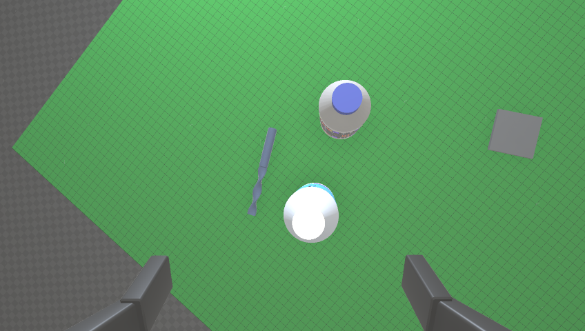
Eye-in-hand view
* **deeper object, the bottle located at (311,215) vs the surface at (318,92):** surface at (318,92)
* **the tile located at (514,133) depth (m):** 0.414
* **the surface at (305,82) distance from lens (m):** 0.448
* **distance camera to the surface at (12,75) (m):** 1.214
* **distance from camera to the surface at (584,285) (m):** 0.408
* **range to the surface at (504,53) (m):** 0.421
* **the surface at (15,24) z-depth (m):** 1.215
* **depth at the surface at (558,49) (m):** 0.414
